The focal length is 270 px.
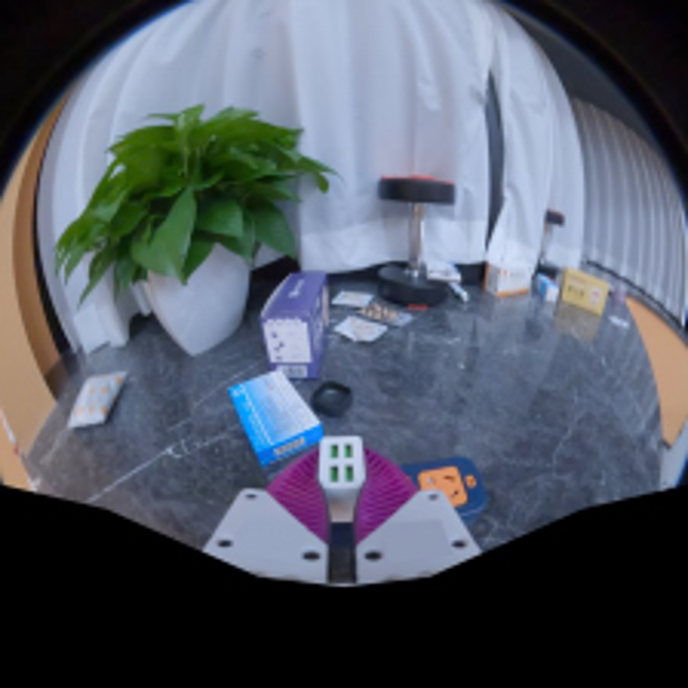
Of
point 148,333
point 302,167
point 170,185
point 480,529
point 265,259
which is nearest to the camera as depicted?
point 480,529

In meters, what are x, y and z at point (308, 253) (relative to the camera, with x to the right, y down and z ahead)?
(-0.079, -0.198, 0.567)

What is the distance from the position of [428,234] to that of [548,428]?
0.51 metres

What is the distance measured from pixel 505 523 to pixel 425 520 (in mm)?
178

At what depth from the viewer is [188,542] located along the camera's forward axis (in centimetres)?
15.6

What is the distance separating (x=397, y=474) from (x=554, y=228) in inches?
49.66

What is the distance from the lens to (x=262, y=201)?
32.9 centimetres

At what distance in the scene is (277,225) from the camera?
1.179 ft

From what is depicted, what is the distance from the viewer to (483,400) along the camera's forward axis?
0.31 m

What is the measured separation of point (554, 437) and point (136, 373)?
0.65 metres

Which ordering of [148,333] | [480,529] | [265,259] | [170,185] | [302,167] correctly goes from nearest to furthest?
[480,529]
[170,185]
[302,167]
[148,333]
[265,259]

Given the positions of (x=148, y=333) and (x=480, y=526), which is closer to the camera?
(x=480, y=526)

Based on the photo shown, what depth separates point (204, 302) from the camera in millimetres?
376

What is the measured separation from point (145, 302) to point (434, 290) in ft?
2.11

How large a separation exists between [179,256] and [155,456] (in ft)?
0.75

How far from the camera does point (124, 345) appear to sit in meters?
0.45

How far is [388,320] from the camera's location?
494 millimetres

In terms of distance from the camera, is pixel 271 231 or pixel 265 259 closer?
pixel 271 231

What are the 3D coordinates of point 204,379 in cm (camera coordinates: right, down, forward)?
(-21.0, 5.4, 36.3)

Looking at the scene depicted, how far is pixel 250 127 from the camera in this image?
270mm

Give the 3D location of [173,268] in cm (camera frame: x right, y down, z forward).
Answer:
(-16.2, -7.0, 21.0)

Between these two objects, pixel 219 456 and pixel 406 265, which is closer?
pixel 219 456

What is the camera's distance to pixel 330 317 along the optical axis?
1.682 feet
